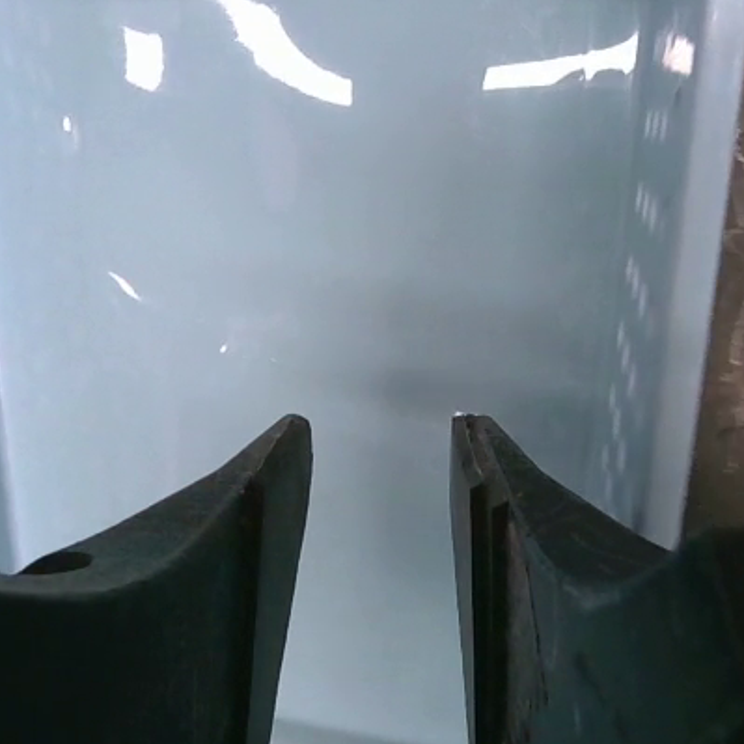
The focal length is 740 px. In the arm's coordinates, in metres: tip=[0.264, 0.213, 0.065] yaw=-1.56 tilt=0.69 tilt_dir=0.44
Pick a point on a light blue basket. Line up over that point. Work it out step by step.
Light blue basket: pixel (366, 163)
Where the gripper would land: (443, 363)
Gap right in the picture ≈ -0.020 m
Gap up in the picture ≈ 0.052 m
Picture right, in the arm's axes = (cos(yaw), sin(yaw)) = (cos(-1.56), sin(-1.56)) = (0.011, -1.000)
Picture up, in the arm's axes = (-sin(yaw), cos(yaw)) = (1.000, 0.011)
Move = gap right × picture right + gap up × picture up = -0.020 × (0.011, -1.000) + 0.052 × (1.000, 0.011) = (0.052, 0.021) m
Target = tip + move = (0.264, 0.213) + (0.052, 0.021) = (0.316, 0.234) m
Distance to move = √(0.052² + 0.021²) = 0.056 m
Already lined up (within 0.02 m)? 0.056 ≥ 0.02, so no
